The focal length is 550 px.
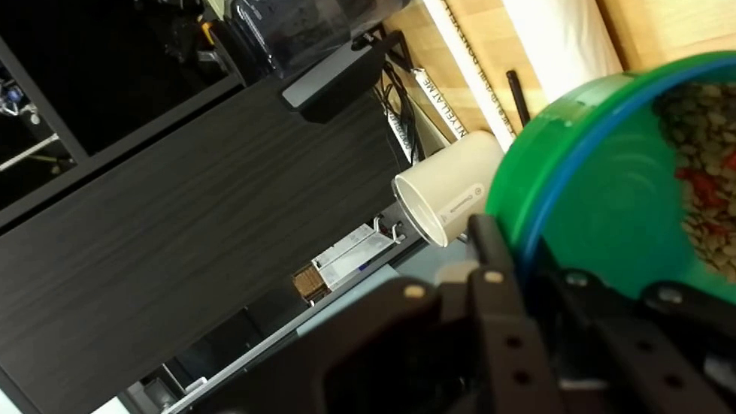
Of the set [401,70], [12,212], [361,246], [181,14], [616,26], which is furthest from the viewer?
[361,246]

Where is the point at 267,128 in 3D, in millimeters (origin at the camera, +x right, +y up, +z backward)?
(-180, 141, -1003)

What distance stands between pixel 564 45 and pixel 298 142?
0.708m

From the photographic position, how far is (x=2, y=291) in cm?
98.1

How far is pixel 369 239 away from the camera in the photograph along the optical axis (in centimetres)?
371.8

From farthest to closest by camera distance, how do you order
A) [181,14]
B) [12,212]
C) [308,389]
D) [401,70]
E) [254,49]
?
[181,14]
[12,212]
[401,70]
[254,49]
[308,389]

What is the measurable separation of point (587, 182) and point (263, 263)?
89.8cm

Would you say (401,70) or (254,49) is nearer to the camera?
(254,49)

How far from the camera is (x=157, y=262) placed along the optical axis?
100.7 centimetres

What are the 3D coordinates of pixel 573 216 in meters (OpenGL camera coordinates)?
(0.071, -0.003, -0.186)

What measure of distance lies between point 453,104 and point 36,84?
0.796 metres

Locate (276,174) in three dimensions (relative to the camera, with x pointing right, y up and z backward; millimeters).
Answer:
(-166, 59, -1016)

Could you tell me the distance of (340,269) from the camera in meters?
3.695

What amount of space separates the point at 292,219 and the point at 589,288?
931 millimetres

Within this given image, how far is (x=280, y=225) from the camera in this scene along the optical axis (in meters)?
1.031

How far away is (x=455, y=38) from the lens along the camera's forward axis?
1.821 ft

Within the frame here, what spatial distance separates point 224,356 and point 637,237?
4140mm

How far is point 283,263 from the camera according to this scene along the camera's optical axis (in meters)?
1.043

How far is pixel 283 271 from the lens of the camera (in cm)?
104.5

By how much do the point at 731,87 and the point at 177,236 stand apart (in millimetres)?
961

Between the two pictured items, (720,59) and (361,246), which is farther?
(361,246)

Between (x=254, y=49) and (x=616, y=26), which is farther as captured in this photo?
(x=254, y=49)

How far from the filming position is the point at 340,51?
2.239ft
